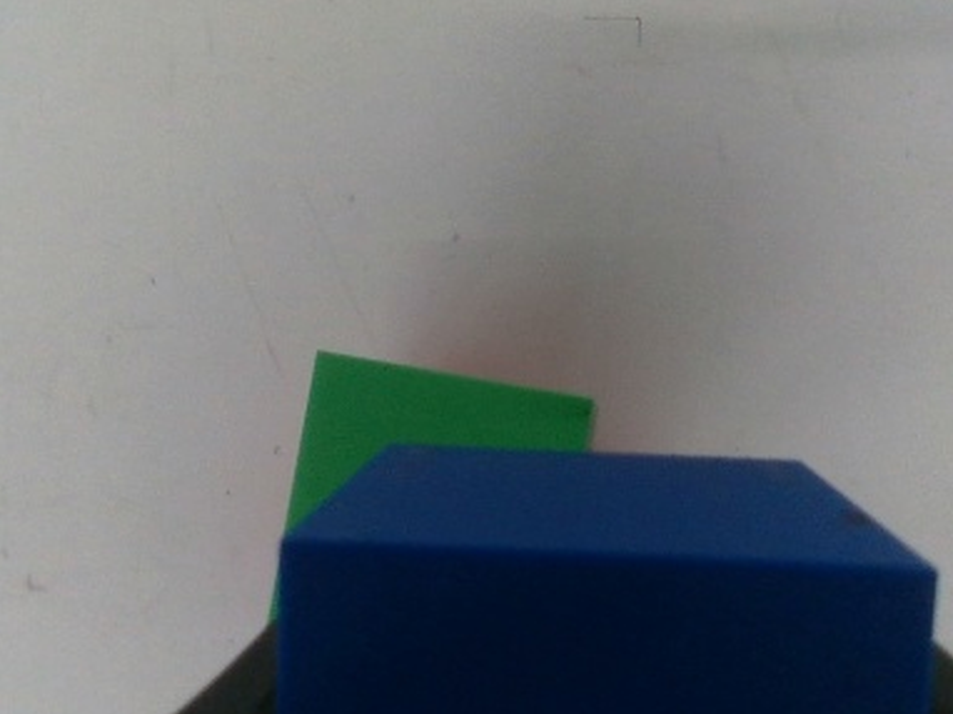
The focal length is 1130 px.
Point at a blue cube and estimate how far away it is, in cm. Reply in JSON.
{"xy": [607, 637], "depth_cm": 9.7}
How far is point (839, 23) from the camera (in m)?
0.295
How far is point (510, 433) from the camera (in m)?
0.215
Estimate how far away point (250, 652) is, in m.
0.106
